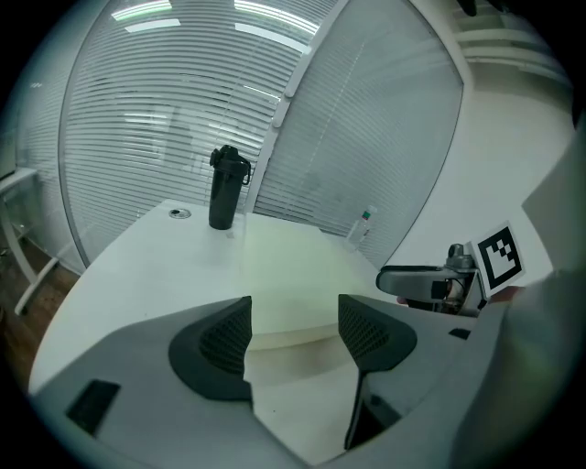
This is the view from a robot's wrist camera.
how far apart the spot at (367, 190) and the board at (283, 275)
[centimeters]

Best guess: 62 centimeters.

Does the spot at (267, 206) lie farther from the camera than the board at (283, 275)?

Yep

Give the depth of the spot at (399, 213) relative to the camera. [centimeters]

Close to 79 centimeters.

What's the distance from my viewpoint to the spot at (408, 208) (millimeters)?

Close to 795 millimeters.

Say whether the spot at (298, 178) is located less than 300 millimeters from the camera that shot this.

Nope

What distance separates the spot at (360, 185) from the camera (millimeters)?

About 604 millimeters from the camera.

